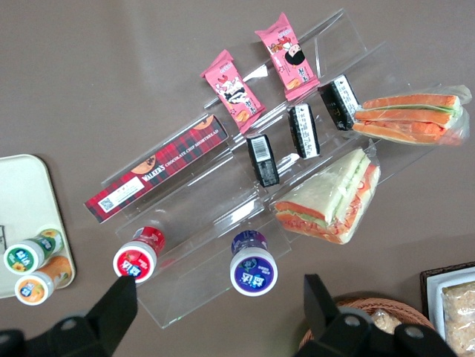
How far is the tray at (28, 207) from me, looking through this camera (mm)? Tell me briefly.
The tray at (28, 207) lies at roughly 537mm from the camera.
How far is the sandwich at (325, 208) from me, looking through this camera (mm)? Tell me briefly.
The sandwich at (325, 208) lies at roughly 298mm from the camera.
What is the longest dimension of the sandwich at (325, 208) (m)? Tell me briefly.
The true length of the sandwich at (325, 208), not its pixel size, is 0.137m.
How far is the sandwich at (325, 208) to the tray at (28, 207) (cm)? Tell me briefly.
The real-world distance between the sandwich at (325, 208) and the tray at (28, 207) is approximately 54.6cm.
